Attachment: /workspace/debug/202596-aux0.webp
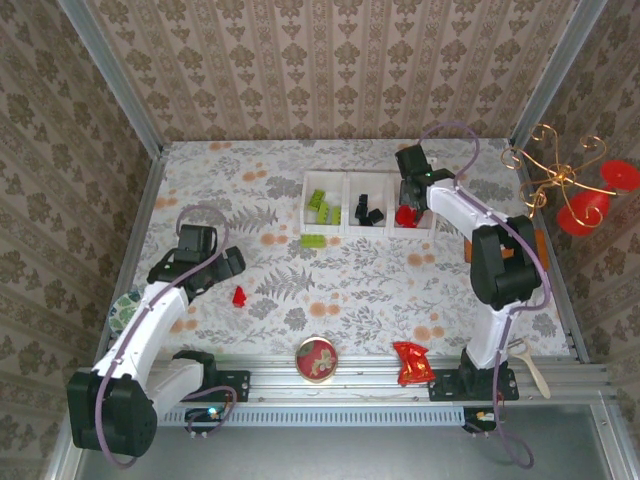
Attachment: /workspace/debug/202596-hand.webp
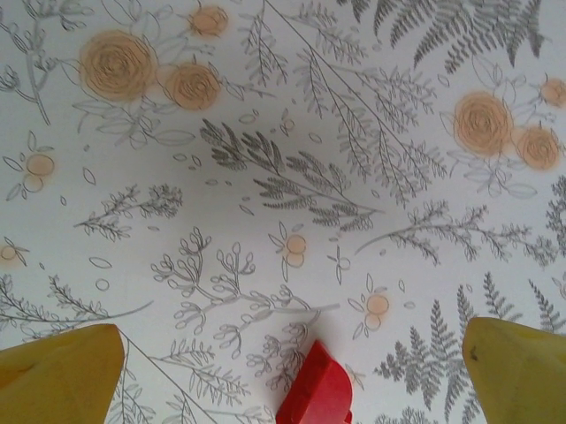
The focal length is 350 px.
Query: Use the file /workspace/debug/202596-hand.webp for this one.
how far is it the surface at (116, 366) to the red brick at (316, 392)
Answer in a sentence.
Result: The surface at (116, 366) and the red brick at (316, 392) are 0.097 m apart.
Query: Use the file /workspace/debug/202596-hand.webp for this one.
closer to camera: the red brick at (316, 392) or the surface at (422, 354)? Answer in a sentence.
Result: In the depth comparison of the red brick at (316, 392) and the surface at (422, 354), the closer one is the red brick at (316, 392).
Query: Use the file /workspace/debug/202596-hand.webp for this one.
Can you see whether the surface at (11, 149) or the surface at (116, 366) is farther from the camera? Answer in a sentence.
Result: Measured from the camera, the farther of the surface at (11, 149) and the surface at (116, 366) is the surface at (11, 149).
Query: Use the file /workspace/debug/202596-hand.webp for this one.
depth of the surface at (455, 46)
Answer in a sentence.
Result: The distance from the camera to the surface at (455, 46) is 0.214 m.
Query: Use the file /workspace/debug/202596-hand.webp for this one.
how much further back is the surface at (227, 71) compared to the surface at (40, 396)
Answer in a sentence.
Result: The distance from the camera to the surface at (227, 71) exceeds that to the surface at (40, 396) by 0.128 m.
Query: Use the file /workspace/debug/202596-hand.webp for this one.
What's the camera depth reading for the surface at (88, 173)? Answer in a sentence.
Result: Judging by eye, the surface at (88, 173) is 0.179 m from the camera.
